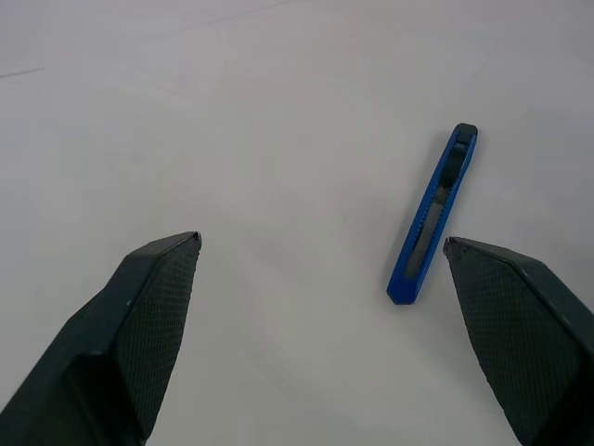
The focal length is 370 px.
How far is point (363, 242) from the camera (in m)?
0.213
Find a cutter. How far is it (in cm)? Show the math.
Pixel: (433, 216)
Edge pixels: (418, 208), (446, 219)
Span in the image = √((446 − 418)² + (219 − 208)²) = 30 px
Physical span ≈ 1.6 cm
Depth = focal length × physical span ÷ span in the image = 370 × 1.6 ÷ 30 = 19.7 cm
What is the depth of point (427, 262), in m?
0.188
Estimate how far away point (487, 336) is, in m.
0.081
